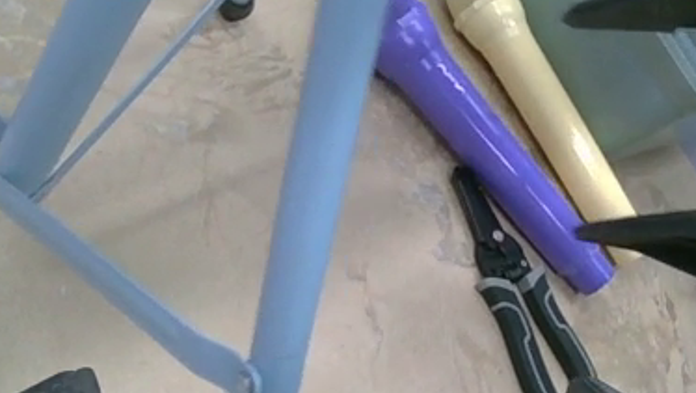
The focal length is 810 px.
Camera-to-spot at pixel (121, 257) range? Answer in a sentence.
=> It's 33.8 centimeters away.
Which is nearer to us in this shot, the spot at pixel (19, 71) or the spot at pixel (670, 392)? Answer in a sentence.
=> The spot at pixel (19, 71) sits closer.
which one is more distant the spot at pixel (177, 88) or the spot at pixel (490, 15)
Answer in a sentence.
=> The spot at pixel (490, 15) is further away.
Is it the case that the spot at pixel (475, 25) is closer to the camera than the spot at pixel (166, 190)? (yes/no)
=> No
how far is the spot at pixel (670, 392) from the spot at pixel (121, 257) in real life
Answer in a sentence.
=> My estimate is 37.2 centimeters.
